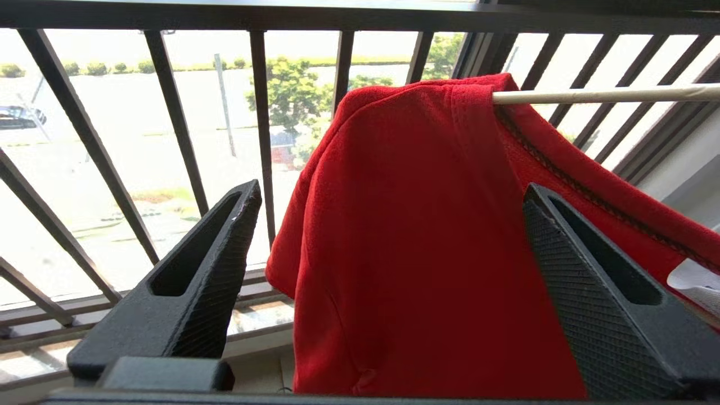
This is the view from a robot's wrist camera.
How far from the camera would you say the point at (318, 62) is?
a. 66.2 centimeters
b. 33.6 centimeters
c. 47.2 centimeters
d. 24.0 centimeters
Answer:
c. 47.2 centimeters
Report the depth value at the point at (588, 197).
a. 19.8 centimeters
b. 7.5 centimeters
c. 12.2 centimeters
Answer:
c. 12.2 centimeters
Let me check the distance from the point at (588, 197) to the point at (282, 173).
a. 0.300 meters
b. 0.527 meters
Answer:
b. 0.527 meters
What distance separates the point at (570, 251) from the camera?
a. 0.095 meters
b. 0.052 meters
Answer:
a. 0.095 meters
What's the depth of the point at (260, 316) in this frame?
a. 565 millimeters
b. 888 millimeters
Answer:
b. 888 millimeters
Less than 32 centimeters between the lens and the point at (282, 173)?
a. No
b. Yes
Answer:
a. No
